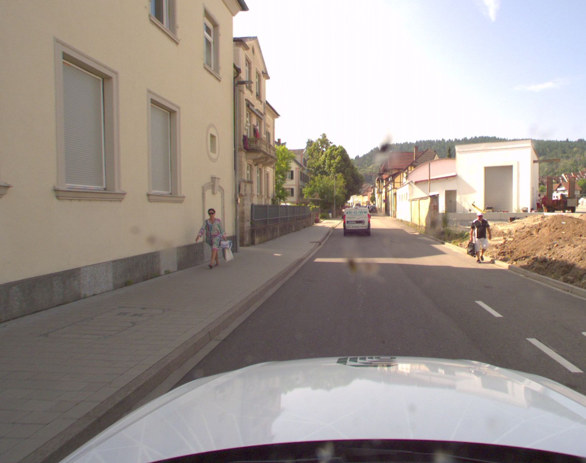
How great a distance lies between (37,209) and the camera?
6.12 metres

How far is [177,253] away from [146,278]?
1.50 metres

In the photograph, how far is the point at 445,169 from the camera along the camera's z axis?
41.9 m

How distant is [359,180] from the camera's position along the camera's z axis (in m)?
69.2

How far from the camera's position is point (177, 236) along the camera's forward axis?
10170 mm

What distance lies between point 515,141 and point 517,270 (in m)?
22.5

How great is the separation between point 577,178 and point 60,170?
3781cm

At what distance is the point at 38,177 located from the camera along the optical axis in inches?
244

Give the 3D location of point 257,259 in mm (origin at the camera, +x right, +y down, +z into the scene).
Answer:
(-1056, 901, 12619)

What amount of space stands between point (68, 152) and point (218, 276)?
12.6 ft

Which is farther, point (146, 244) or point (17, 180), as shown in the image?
point (146, 244)

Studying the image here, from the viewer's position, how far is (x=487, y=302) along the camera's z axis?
6.05 m

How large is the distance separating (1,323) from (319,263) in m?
7.98

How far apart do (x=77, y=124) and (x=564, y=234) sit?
1273 cm

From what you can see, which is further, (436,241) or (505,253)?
(436,241)

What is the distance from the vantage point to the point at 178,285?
8.11 m

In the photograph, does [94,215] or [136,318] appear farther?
[94,215]

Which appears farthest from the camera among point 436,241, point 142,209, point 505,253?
point 436,241

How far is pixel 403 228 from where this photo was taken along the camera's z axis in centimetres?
3000

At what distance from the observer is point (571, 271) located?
7.70 meters

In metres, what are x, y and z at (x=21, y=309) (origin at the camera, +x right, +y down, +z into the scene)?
(-3.65, 1.05, 5.90)

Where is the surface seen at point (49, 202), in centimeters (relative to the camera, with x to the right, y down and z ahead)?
(-359, -46, 633)

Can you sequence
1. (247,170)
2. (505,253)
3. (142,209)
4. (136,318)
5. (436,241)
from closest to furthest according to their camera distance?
(136,318)
(142,209)
(505,253)
(436,241)
(247,170)
